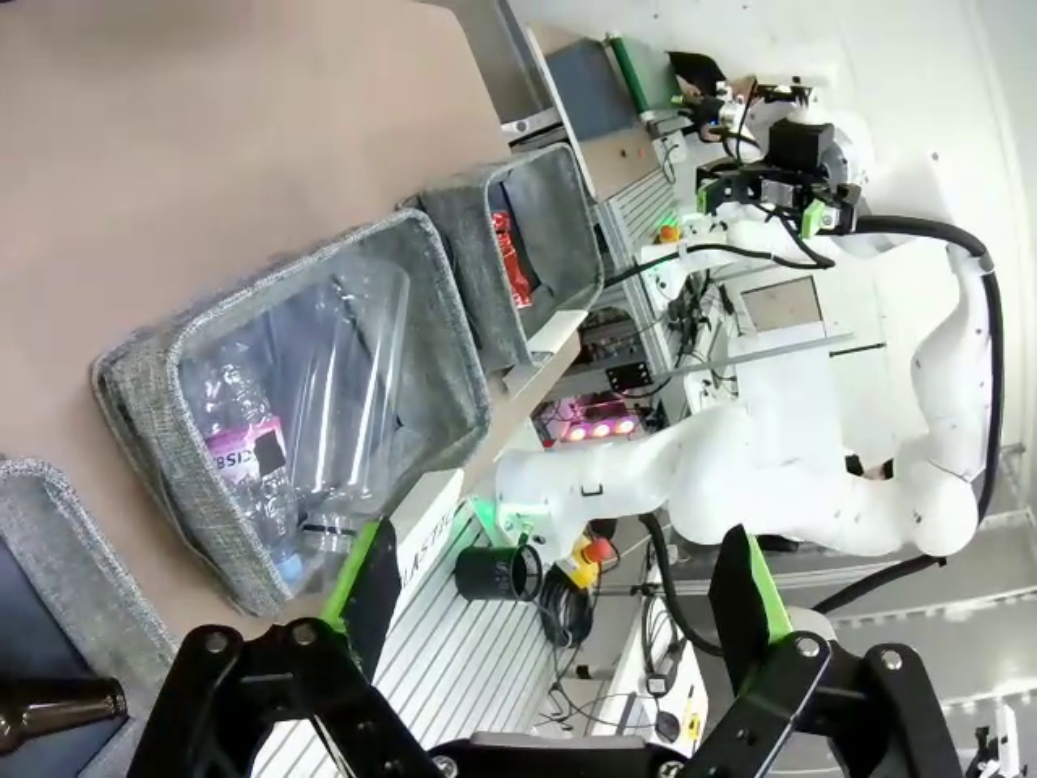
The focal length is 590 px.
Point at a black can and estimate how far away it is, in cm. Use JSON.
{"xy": [488, 574], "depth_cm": 82.0}
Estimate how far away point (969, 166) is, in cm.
217.9
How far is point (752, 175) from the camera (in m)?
0.50
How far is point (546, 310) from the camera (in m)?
0.84
